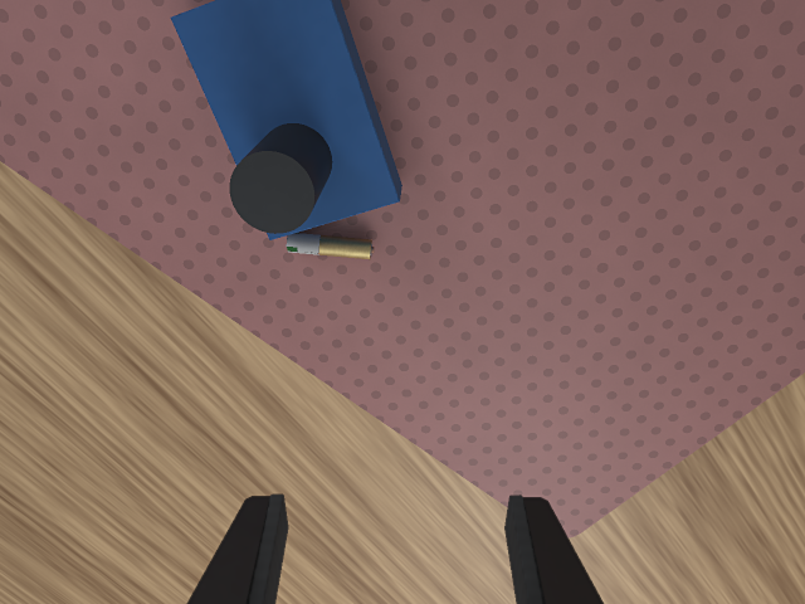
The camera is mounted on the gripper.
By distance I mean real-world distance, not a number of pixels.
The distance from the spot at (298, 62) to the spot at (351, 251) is 9.7cm.
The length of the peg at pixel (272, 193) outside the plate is 4.9cm.
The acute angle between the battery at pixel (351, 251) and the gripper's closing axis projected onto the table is 4 degrees.
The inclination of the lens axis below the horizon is 62 degrees.
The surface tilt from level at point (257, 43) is 0 degrees.
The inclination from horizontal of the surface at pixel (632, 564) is 0 degrees.
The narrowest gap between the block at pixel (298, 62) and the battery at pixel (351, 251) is 0.5cm.
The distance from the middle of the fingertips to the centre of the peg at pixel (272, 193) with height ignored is 5.7cm.
